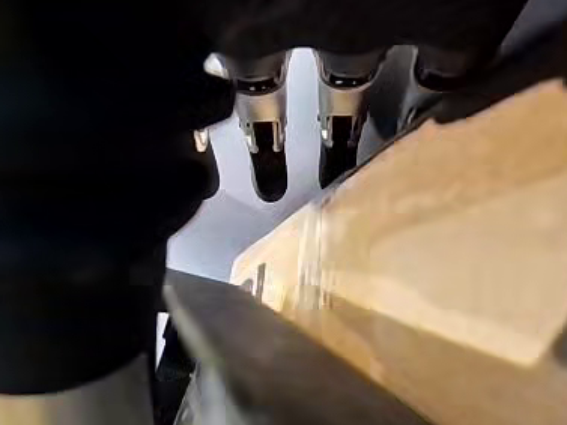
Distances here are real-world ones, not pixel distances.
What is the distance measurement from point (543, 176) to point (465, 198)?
0.061 feet

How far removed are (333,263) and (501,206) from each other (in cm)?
6.6

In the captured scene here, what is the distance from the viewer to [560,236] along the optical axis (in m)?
0.07

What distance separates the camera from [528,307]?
0.07 meters

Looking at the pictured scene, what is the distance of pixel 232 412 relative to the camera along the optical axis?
87 millimetres

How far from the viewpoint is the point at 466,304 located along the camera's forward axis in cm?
8.9

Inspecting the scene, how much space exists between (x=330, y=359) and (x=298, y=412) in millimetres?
37

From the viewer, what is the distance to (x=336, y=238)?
0.482 feet

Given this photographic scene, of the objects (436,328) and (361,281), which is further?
(361,281)

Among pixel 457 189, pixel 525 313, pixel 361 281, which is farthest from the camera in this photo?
pixel 361 281

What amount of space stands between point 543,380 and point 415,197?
0.05 metres

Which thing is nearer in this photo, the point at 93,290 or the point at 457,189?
the point at 93,290

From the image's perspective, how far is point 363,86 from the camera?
0.12 m

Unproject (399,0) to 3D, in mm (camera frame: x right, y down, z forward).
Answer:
(17, -31, 74)

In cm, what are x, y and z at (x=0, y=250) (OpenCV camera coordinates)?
(-3.3, 0.5, 5.6)

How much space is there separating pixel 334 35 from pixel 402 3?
0.01 metres

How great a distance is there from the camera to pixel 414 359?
98mm

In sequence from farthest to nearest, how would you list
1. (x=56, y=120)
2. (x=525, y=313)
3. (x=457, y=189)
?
(x=457, y=189), (x=525, y=313), (x=56, y=120)

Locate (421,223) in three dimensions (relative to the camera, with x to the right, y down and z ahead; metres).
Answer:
(0.032, 0.003, 0.109)

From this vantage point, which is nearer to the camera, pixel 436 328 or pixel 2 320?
pixel 2 320

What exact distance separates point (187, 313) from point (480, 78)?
9.4 centimetres

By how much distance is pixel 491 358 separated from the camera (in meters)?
0.08

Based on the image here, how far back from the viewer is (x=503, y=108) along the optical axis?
9.1cm
